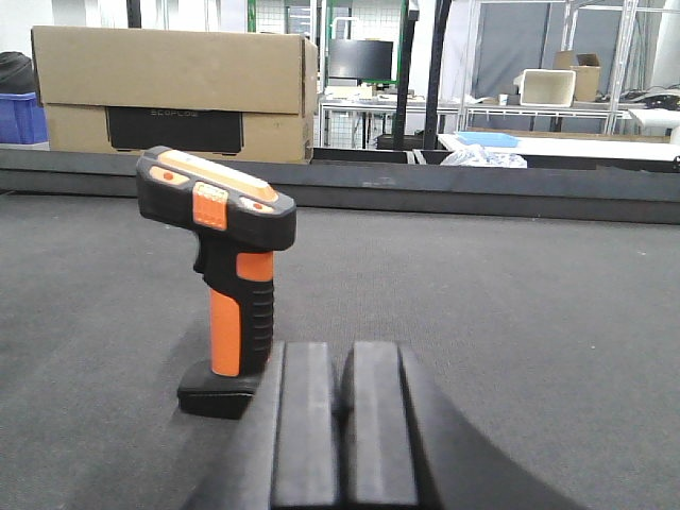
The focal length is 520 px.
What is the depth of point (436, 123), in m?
2.064
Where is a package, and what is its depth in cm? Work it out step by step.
Position in the image: (210, 95)
Edge pixels: (38, 88), (315, 99)
Span in pixels = √((315 − 38)² + (99 − 88)²) = 277 px
True span ≈ 49.8 cm
Depth = focal length × true span ÷ span in pixels = 520 × 49.8 ÷ 277 = 93.5 cm
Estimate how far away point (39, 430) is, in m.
0.359
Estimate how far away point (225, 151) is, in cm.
99.3
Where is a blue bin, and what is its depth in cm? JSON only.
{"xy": [22, 117], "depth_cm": 169.1}
